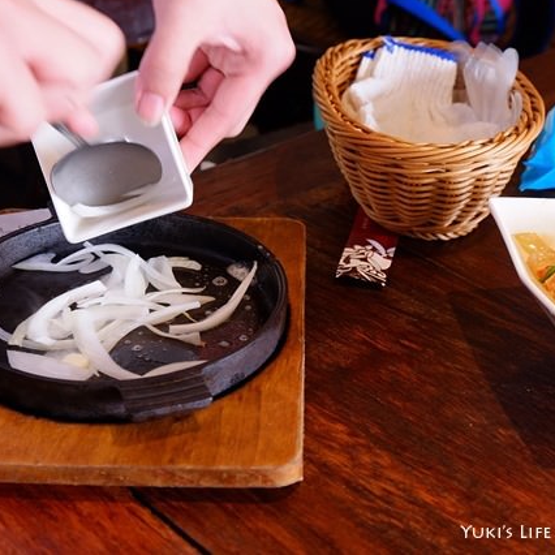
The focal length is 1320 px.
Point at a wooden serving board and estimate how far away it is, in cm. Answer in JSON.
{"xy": [102, 450], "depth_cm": 68.6}
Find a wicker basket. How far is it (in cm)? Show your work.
Position in the image: (417, 168)
Opposite edges: (318, 108), (500, 192)
Size in the image = sqrt((500 - 318)^2 + (192 - 108)^2) = 200 px
True size: about 12.8 cm
Depth = focal length * true size / size in the image = 1320 * 12.8 / 200 = 84.5 cm
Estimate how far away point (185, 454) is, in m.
0.684
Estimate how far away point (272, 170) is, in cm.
97.6
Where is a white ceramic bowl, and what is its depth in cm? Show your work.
Position in the image: (119, 129)
Opposite edges: (115, 77), (123, 227)
Size in the image = sqrt((123 - 115)^2 + (227 - 77)^2) = 150 px
True size: about 8.7 cm
Depth = focal length * true size / size in the image = 1320 * 8.7 / 150 = 76.6 cm
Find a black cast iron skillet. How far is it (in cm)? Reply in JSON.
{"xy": [138, 349], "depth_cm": 75.5}
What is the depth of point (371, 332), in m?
0.799
